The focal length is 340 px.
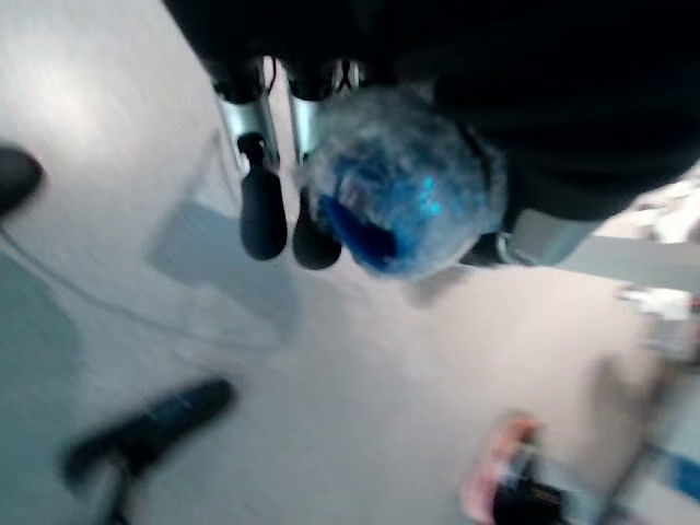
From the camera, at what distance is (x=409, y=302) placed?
0.622 m

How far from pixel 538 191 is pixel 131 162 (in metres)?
0.447

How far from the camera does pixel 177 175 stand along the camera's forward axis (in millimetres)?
411

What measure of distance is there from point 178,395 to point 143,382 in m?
0.046

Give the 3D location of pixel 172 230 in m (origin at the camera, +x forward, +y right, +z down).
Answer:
(0.419, -0.226, -0.064)

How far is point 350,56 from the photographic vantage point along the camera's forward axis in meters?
0.075

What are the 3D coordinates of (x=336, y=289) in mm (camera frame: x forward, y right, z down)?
(542, -33, 11)

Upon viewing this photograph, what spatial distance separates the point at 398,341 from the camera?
62.9 centimetres

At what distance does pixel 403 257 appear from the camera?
0.093 m

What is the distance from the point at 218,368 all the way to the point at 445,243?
0.465 meters

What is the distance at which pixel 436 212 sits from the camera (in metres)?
0.076

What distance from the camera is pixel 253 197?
11.7 centimetres

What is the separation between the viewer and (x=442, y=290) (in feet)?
2.154

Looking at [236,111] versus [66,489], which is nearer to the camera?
[236,111]

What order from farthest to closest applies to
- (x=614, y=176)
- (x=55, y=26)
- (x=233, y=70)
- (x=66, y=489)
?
(x=66, y=489) → (x=55, y=26) → (x=233, y=70) → (x=614, y=176)

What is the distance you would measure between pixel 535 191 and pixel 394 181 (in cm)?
3.0

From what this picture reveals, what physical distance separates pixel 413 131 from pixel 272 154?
2.66 inches

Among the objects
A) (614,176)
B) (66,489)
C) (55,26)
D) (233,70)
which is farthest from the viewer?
(66,489)

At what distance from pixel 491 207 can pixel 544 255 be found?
0.023 meters

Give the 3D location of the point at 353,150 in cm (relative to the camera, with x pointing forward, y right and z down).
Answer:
(8.3, -0.1, -3.2)

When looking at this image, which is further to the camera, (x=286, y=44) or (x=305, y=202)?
(x=305, y=202)

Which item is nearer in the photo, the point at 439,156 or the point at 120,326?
the point at 439,156

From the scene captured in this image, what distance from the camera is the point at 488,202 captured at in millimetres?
79
